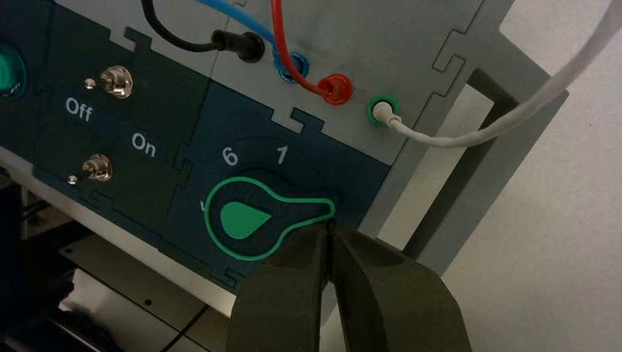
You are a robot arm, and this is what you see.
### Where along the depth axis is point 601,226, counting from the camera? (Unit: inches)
8

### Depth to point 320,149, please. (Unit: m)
0.16

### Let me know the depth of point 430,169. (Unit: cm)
23

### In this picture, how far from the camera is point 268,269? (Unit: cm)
9

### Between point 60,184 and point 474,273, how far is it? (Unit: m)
0.30

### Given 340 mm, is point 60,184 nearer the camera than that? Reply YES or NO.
YES.

